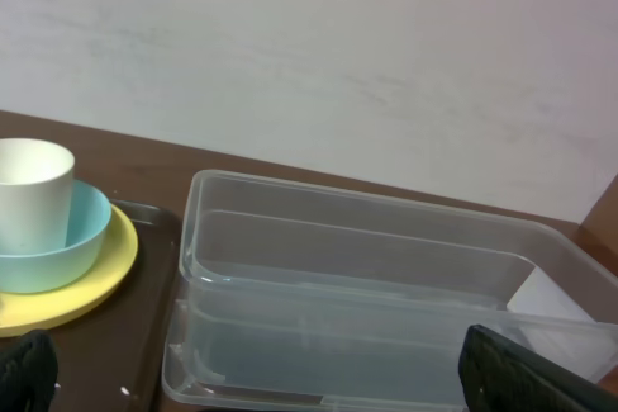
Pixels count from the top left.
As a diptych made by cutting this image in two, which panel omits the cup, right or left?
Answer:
right
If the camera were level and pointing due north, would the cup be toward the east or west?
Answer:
west
